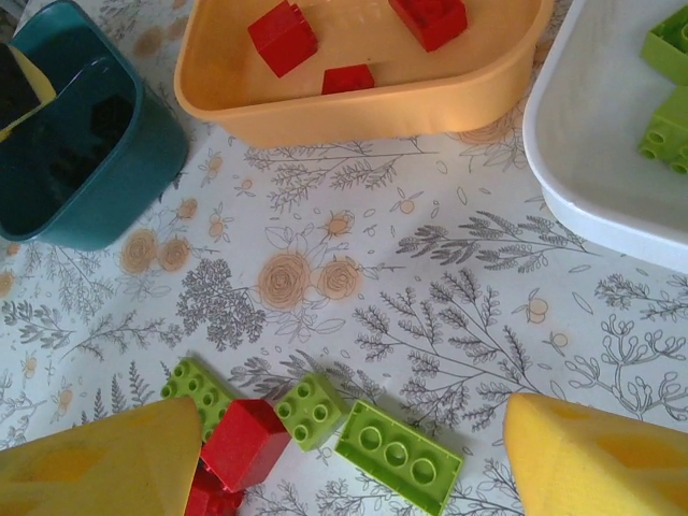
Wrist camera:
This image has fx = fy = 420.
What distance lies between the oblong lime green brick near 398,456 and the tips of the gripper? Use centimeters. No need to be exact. 15 centimeters
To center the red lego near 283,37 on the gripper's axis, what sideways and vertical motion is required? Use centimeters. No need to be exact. left: 5 centimeters and up: 9 centimeters
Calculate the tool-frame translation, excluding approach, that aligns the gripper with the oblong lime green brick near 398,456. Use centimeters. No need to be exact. right: 3 centimeters and down: 12 centimeters
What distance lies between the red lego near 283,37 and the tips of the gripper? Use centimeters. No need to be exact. 31 centimeters
